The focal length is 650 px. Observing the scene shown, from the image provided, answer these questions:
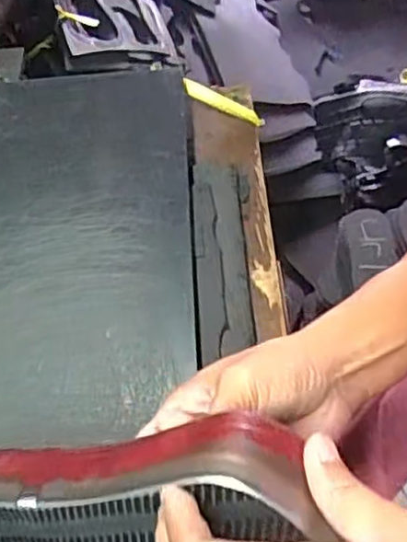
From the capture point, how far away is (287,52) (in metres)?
1.981

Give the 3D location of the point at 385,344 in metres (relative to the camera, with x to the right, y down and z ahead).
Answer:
(0.105, 0.041, 0.401)

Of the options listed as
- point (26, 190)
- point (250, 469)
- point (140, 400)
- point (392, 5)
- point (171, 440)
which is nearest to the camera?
point (250, 469)

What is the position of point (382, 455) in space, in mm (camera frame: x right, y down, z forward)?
(119, 122, 476)

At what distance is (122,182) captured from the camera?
26.56 inches

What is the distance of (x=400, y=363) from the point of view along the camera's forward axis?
409 mm

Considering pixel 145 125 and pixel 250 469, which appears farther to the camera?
pixel 145 125

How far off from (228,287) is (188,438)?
1.078 ft

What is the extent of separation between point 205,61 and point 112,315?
4.668ft

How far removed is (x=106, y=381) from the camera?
22.34 inches

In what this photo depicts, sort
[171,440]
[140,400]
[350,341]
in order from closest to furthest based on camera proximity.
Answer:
[171,440] → [350,341] → [140,400]

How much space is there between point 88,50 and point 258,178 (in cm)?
101.5

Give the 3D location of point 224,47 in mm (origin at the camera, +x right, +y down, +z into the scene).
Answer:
(64, -677, 1918)

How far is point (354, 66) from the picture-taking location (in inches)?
78.72

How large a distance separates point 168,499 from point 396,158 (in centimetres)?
127.2

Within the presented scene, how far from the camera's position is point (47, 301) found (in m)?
0.603

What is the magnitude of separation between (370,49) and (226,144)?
1.469 m

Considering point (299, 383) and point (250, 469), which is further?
point (299, 383)

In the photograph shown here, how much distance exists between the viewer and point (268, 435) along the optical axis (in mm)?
324

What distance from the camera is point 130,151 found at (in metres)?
0.703

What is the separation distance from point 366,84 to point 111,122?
118.7 cm

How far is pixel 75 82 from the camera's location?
29.59 inches

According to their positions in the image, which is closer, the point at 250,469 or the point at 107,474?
the point at 250,469
